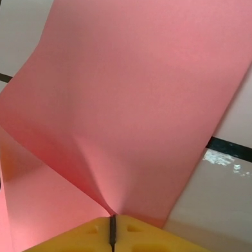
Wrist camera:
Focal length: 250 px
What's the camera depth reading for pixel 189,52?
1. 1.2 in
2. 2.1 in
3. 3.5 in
3
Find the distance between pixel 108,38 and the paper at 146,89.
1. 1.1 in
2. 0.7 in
1
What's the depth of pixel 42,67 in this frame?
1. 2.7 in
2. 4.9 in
2
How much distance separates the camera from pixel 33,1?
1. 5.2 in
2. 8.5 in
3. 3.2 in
1
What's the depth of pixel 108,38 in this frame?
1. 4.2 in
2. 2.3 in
1
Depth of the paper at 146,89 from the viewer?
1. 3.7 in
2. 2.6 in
1
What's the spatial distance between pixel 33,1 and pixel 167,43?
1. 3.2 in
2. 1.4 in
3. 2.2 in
1
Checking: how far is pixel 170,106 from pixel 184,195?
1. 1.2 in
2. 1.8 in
1
